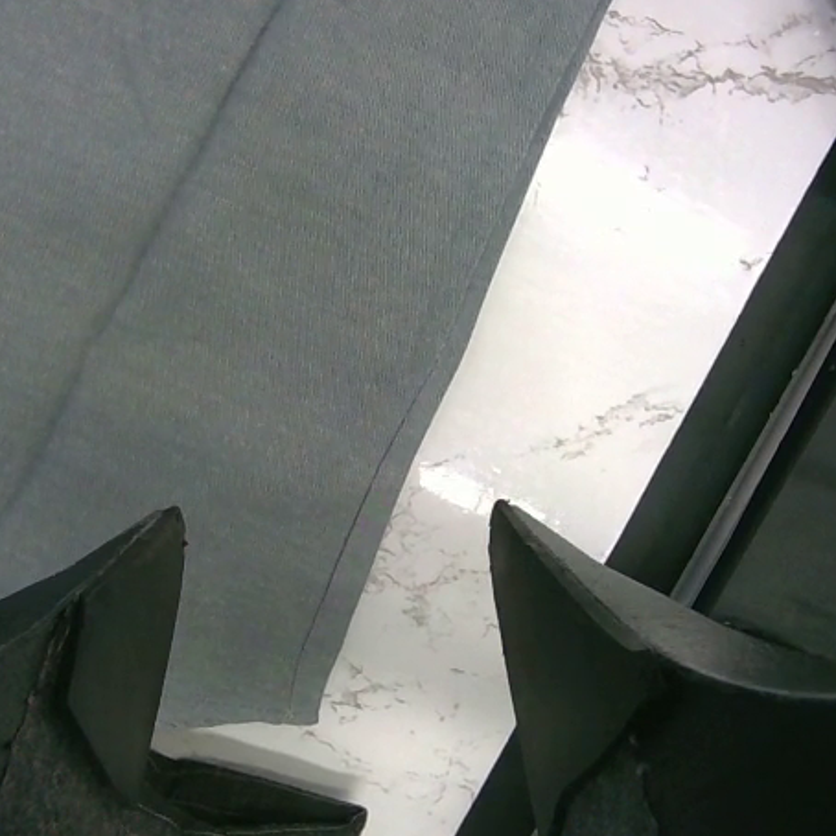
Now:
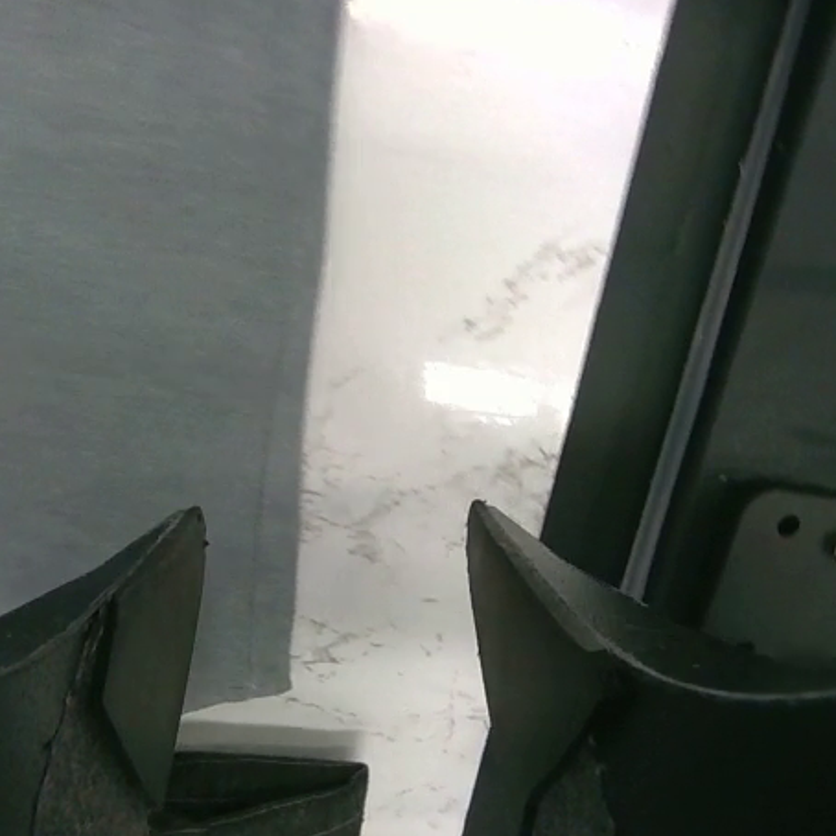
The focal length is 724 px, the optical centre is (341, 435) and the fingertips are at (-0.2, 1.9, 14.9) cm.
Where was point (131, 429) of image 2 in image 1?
[254, 457]
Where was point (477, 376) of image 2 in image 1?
[553, 487]
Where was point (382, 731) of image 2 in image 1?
[379, 782]
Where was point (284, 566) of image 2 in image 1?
[344, 610]
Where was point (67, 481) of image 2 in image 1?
[188, 488]
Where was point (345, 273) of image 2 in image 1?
[472, 377]
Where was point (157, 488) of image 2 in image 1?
[262, 514]
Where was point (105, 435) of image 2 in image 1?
[231, 456]
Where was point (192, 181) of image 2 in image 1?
[374, 265]
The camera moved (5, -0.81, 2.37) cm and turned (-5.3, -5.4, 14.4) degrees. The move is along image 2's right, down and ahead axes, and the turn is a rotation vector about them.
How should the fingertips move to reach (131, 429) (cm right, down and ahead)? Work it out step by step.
In image 1: (254, 457)
Lens distortion: small
With the camera's turn undone = (254, 457) rotated by (5.3, 5.4, -14.4) degrees = (322, 403)
Disparity in x = 322 - 131 = 191 px
Pixels from centre = 322 - 341 = -19 px
Depth = (focal length × move right - pixels from centre × move ahead) / disparity = (724 × 5 - (-19) × 2.37) / 191 = (3620 - (-45.03)) / 191 = 3665.03 / 191 = 19.2 cm
Right of the camera = (x - centre x) × depth / focal length = (131 - 341) × 19.2 / 724 = -5.6 cm
Down from the camera = (y - centre y) × depth / focal length = (429 - 435) × 19.2 / 724 = -0.2 cm
Offset = (right, down, depth) - fingertips = (-5.6, -0.2, 19.2) - (-0.2, 1.9, 14.9) = (-5.4, -2.1, 4.3) cm
Would closing now pinch that exact spot? no
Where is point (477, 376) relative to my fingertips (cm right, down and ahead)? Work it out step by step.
In image 1: (553, 487)
Lens distortion: small
With the camera's turn undone = (553, 487) rotated by (5.3, 5.4, -14.4) degrees = (627, 356)
Disparity in x = 627 - 477 = 150 px
Pixels from centre = 627 - 341 = 286 px
Depth = (focal length × move right - pixels from centre × move ahead) / disparity = (724 × 5 - 286 × 2.37) / 150 = (3620 - 677.82) / 150 = 2942.18 / 150 = 19.6 cm
Right of the camera = (x - centre x) × depth / focal length = (477 - 341) × 19.6 / 724 = 3.7 cm
Down from the camera = (y - centre y) × depth / focal length = (376 - 435) × 19.6 / 724 = -1.6 cm
Offset = (right, down, depth) - fingertips = (3.7, -1.6, 19.6) - (-0.2, 1.9, 14.9) = (3.9, -3.5, 4.7) cm
Would closing now pinch that exact spot? no
